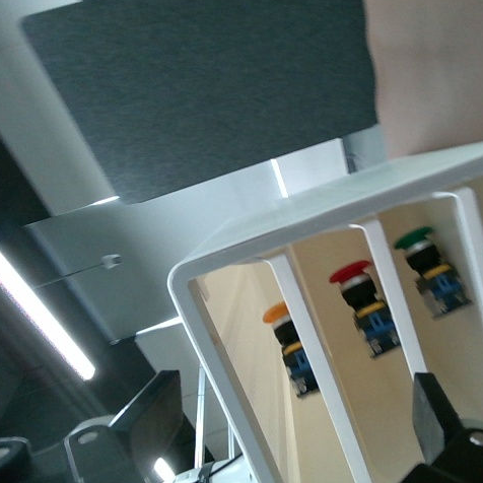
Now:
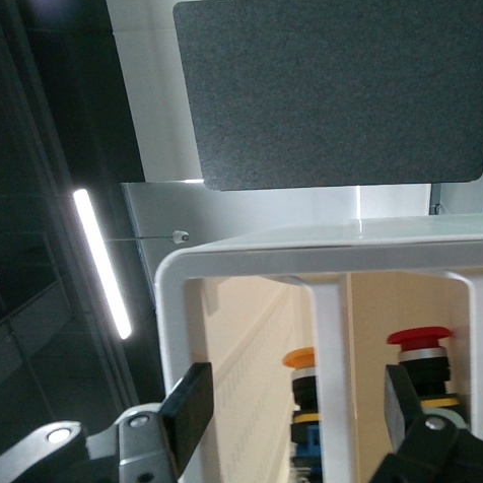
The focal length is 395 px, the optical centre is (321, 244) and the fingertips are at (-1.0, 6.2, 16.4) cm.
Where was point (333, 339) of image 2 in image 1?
[294, 291]
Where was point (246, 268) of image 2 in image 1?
[221, 262]
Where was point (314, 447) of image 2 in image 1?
[302, 364]
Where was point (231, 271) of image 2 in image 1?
[212, 267]
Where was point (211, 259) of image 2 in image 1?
[199, 263]
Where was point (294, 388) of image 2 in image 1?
[276, 334]
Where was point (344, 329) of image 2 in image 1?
[298, 282]
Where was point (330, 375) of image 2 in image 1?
[299, 316]
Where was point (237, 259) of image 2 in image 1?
[215, 258]
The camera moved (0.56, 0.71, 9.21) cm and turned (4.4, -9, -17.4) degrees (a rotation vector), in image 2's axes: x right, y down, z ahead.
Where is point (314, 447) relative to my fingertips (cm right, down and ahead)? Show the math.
Match in image 1: (302, 364)
Lens distortion: small
Corrected for the turn = (302, 364) rotated by (-4.4, 9, 17.4) degrees = (323, 395)
Disparity in y = 395 - 447 = -52 px
Pixels from centre = 395 - 244 = 151 px
Depth = (focal length × move down - pixels from centre × move ahead) / disparity = (395 × 0.71 - 151 × 9.21) / (-52) = (280.45 - 1390.71) / (-52) = -1110.26 / (-52) = 21.4 cm
Right of the camera ≈ -0.4 cm
Down from the camera ≈ 11.2 cm
From the fingertips = (right, down, depth) - fingertips = (-0.4, 11.2, 21.4) - (-1.0, 6.2, 16.4) = (0.6, 5.0, 5.0) cm
Would the fingertips close on that exact spot? no
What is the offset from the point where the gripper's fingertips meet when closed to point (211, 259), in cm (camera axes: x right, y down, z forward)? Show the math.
Match in image 1: (199, 263)
Lens distortion: small
Corrected for the turn = (199, 263) rotated by (-4.4, 9, 17.4) degrees = (259, 265)
Disparity in x = 259 - 211 = 48 px
Pixels from centre = 259 - 321 = -62 px
Depth = (focal length × move right - pixels from centre × move ahead) / disparity = (395 × 0.56 - (-62) × 9.21) / 48 = (221.2 - (-571.02)) / 48 = 792.22 / 48 = 16.5 cm
Right of the camera = (x - centre x) × depth / focal length = (211 - 321) × 16.5 / 395 = -4.6 cm
Down from the camera = (y - centre y) × depth / focal length = (259 - 244) × 16.5 / 395 = 0.6 cm
From the fingertips = (right, down, depth) - fingertips = (-4.6, 0.6, 16.5) - (-1.0, 6.2, 16.4) = (-3.6, -5.6, 0.1) cm
Would the fingertips close on that exact spot? no
